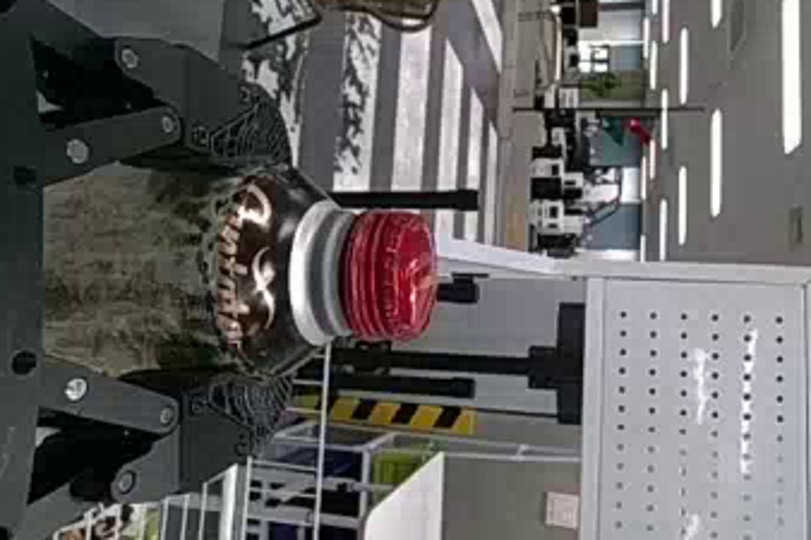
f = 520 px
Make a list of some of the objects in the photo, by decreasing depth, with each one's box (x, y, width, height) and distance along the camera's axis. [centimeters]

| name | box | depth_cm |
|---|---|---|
| black metal pole | [331, 190, 149, 21] | 174.0 |
| black metal pole | [437, 278, 43, 27] | 168.9 |

